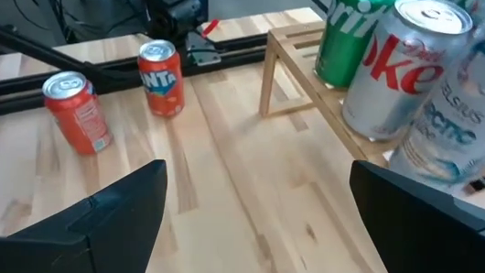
in terms of distance from the camera, is the silver cola can located at x=420, y=36 farther or closer than the orange can located at x=160, y=63? -> closer
If the robot picked up the orange can located at x=160, y=63, which horizontal direction would it need to carry it to reach the silver cola can located at x=420, y=36? -> right
Is the width of the orange can located at x=160, y=63 shorter than 40 millimetres? (yes/no) -> no
